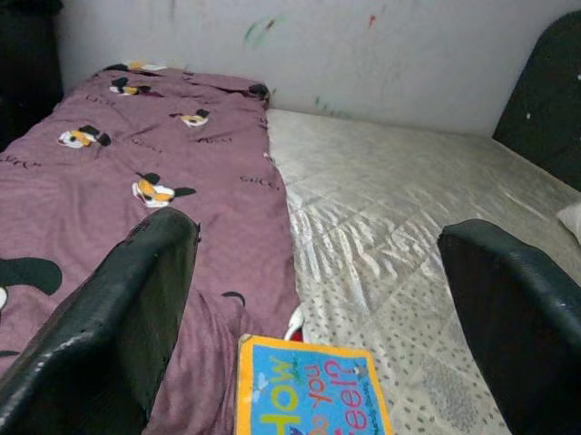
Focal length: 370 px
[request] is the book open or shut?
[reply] shut
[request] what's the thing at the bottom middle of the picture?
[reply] it's a book with a blue cover and a yellow border.
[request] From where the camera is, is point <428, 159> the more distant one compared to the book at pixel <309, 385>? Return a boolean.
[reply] True
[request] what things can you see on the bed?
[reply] a purple patterned blanket, a shiny pale cover and a colorful book
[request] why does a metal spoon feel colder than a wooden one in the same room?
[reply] metal conducts heat away from your hand faster than wood does.
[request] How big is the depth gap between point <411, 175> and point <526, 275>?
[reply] 1112 mm
